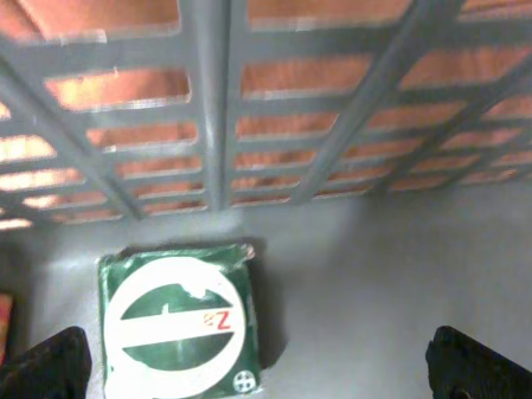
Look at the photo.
how far left or right do the fingers have to go to be in line with the green packet
left 0.031 meters
From the tips of the fingers, how far forward along the approach axis is the green packet?
0.052 meters
